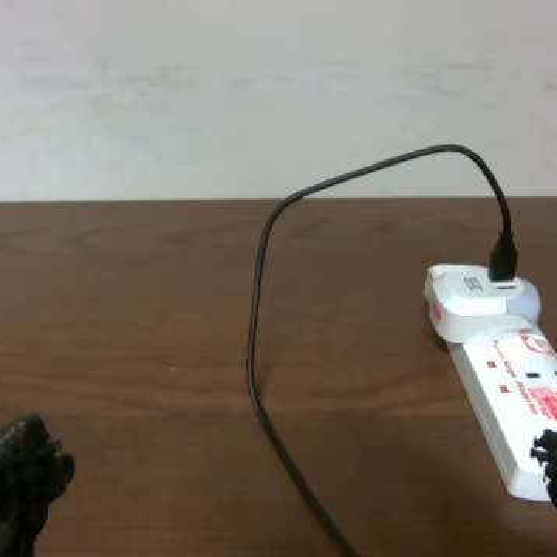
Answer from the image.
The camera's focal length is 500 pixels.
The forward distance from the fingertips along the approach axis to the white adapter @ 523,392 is 6.7 inches.
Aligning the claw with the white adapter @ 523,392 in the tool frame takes 5.3 inches right and 4.5 inches down.
